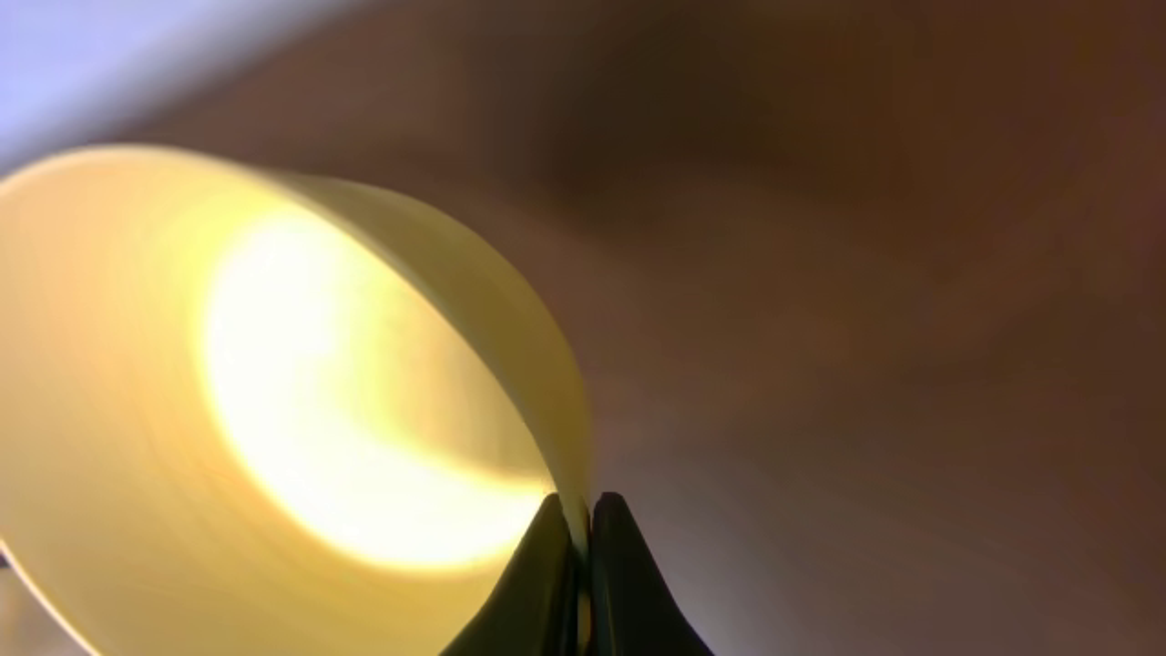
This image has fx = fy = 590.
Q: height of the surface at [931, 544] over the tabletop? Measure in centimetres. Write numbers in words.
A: Zero centimetres
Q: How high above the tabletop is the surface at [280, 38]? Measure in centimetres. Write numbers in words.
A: Five centimetres
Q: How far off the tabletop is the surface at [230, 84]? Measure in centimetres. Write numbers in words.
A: Three centimetres
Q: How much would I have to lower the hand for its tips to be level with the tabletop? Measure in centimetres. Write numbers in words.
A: Twenty-three centimetres
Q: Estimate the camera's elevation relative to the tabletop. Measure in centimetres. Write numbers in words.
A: Thirty-three centimetres
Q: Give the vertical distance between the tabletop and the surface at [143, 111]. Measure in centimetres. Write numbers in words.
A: Four centimetres
